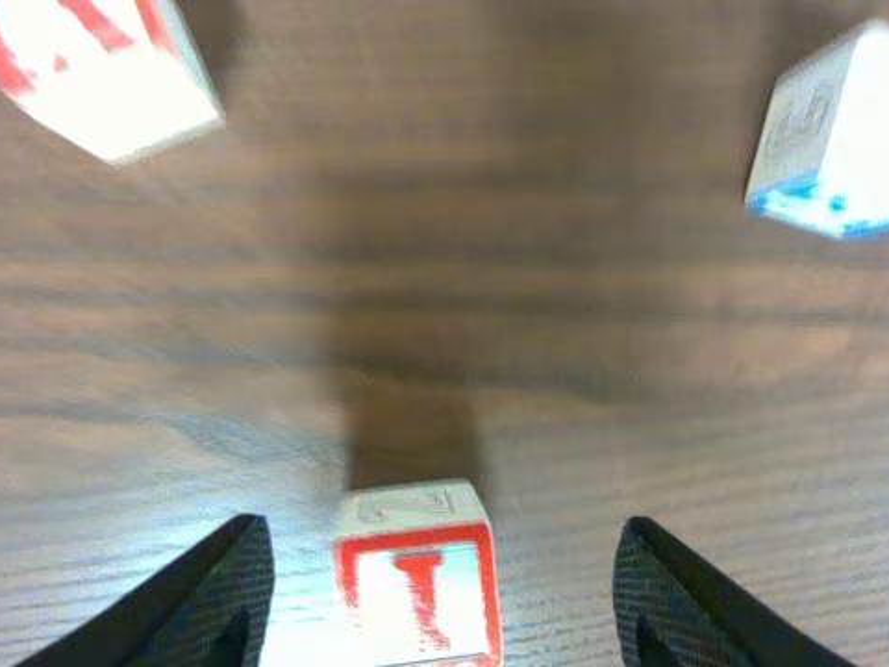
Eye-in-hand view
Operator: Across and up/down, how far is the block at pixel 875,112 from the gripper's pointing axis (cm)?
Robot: 9 cm to the right and 6 cm up
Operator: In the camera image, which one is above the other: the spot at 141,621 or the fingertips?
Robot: the fingertips
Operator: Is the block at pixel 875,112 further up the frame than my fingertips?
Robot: yes
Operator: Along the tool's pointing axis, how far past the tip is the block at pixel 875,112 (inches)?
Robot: approx. 2 in
